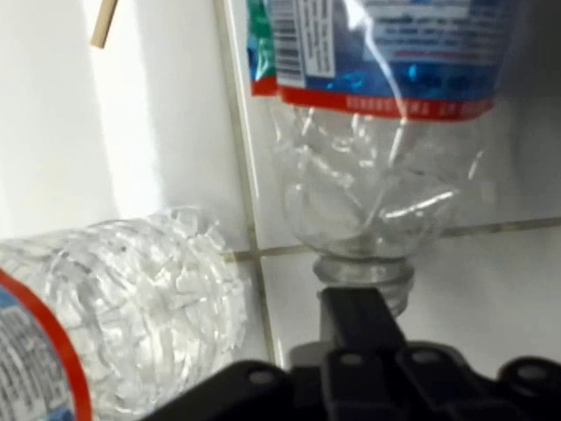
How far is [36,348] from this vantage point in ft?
0.417

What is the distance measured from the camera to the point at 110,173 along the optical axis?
228mm

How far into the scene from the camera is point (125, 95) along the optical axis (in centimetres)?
22.4

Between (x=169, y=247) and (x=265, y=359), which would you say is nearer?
(x=169, y=247)

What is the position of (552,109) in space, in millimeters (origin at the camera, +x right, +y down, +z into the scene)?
(76, -28, 190)

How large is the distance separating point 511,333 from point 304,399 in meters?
0.099

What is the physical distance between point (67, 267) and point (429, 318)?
0.111m

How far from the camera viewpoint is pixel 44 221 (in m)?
0.237

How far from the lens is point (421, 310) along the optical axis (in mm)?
204

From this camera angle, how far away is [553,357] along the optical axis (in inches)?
7.66

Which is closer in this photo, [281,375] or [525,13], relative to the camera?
[281,375]

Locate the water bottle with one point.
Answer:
(393,51)

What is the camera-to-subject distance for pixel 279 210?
0.700 ft

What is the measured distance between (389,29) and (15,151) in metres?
0.156

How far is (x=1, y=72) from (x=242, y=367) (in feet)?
0.563

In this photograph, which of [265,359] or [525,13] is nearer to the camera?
[525,13]

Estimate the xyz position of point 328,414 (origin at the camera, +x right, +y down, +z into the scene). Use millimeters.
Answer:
(7, 32, 100)

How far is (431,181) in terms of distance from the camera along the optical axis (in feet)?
0.515
